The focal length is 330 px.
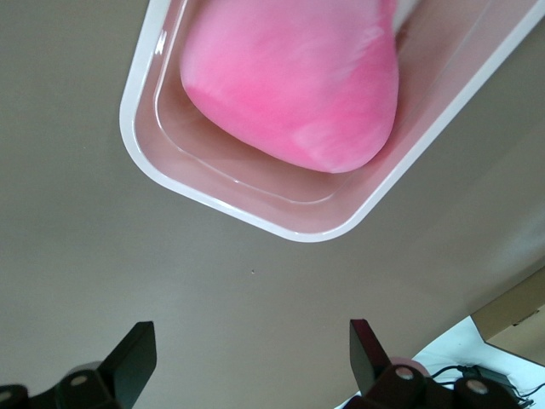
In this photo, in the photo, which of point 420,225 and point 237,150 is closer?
point 237,150

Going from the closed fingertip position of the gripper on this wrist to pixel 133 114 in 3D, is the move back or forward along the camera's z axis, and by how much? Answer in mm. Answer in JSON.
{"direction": "forward", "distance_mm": 93}

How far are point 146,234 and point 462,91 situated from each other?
0.45 m

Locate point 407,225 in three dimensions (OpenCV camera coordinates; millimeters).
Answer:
(205, 30, 506)

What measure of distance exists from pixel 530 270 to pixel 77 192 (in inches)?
29.30

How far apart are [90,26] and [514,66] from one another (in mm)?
474

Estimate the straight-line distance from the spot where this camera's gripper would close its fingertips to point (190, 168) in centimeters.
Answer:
19.0

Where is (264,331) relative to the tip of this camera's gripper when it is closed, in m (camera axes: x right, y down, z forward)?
(-0.010, 0.191, 0.492)

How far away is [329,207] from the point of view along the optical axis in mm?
350

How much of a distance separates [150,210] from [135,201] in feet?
0.08

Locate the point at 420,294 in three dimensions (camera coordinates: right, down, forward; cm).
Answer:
(26.6, 16.1, 59.8)

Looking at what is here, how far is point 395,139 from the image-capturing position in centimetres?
30.2

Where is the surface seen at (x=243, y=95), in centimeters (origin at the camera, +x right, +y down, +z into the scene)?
(-2.6, -9.3, 27.7)

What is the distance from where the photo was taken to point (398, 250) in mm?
535

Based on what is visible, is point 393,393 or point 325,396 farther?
point 325,396

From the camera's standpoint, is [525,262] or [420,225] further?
[525,262]

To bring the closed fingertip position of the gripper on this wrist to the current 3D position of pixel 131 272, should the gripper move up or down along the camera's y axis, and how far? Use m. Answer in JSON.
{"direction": "down", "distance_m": 0.053}

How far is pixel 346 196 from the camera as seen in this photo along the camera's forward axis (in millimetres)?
338

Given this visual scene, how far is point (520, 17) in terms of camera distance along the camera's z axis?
0.758ft

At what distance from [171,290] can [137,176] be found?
231mm

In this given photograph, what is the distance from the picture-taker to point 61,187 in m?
0.46

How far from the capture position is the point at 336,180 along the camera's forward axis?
0.38 metres

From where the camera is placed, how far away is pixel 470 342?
69.3 cm

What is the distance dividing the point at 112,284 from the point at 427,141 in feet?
1.78

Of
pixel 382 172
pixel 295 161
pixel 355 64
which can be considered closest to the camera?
pixel 355 64

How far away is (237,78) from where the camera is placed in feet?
0.89

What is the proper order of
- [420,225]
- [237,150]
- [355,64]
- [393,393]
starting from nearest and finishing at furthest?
1. [393,393]
2. [355,64]
3. [237,150]
4. [420,225]
